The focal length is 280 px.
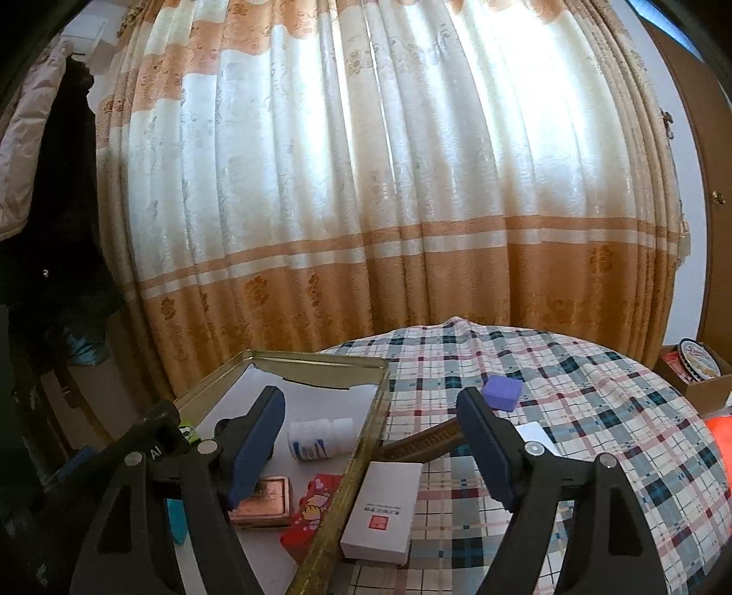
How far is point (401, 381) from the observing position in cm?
34.2

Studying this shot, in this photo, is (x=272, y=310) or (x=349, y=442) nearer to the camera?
(x=349, y=442)

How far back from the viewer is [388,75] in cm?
46.7

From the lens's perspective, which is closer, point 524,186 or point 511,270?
point 524,186

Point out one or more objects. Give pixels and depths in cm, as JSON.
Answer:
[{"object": "red packet", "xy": [311, 508], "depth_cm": 13.8}, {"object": "checked cloth", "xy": [595, 412], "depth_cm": 20.7}]

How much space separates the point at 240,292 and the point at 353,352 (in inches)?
17.16

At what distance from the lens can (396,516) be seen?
14.4cm

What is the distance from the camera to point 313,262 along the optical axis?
0.65 m

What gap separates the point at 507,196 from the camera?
1.770ft

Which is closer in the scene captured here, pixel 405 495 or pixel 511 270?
pixel 405 495

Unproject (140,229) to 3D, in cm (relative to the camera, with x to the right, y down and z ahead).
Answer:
(-78.8, -29.5, 69.6)

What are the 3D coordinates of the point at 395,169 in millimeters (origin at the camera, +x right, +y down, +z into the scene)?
(56, -318, 550)

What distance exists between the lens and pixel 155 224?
0.70 meters

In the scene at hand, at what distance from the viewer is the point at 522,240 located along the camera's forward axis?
546mm

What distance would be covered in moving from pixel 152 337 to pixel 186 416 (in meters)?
0.86

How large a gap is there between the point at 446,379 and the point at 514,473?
0.28m

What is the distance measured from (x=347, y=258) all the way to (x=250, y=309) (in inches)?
11.94

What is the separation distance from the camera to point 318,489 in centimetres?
15.4
